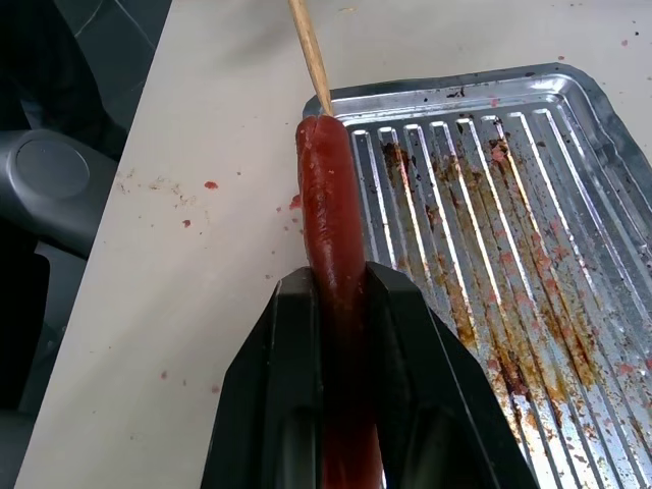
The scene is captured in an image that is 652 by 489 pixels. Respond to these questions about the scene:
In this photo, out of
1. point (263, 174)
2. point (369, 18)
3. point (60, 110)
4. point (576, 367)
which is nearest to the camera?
point (576, 367)

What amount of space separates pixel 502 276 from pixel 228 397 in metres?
0.137

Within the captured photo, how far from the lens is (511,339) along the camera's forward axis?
0.154 m

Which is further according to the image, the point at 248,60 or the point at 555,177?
the point at 248,60

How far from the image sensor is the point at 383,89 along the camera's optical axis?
0.199 meters

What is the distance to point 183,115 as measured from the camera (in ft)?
0.699

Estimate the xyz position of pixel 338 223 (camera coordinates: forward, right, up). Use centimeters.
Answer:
(9.1, 0.4, 0.4)

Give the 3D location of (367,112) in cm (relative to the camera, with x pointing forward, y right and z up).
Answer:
(19.9, 2.3, 6.5)

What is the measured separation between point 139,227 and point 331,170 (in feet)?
0.411

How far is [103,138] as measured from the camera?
94.1cm

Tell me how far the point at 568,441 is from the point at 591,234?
0.275 ft

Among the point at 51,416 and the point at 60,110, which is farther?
the point at 60,110

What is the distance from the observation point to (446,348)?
6.7 centimetres

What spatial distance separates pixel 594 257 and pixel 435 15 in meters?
0.164

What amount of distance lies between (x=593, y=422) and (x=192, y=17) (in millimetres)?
287

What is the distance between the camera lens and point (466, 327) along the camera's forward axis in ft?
0.515

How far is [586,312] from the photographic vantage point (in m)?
0.157

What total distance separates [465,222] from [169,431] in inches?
5.70

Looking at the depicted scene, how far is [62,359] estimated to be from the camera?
159 millimetres

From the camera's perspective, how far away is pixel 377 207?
0.586ft

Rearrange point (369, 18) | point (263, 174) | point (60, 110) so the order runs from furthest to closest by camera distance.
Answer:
point (60, 110) → point (369, 18) → point (263, 174)

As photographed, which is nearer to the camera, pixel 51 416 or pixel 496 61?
pixel 51 416

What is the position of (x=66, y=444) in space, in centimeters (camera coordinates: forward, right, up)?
(14.5, -9.3, -7.4)
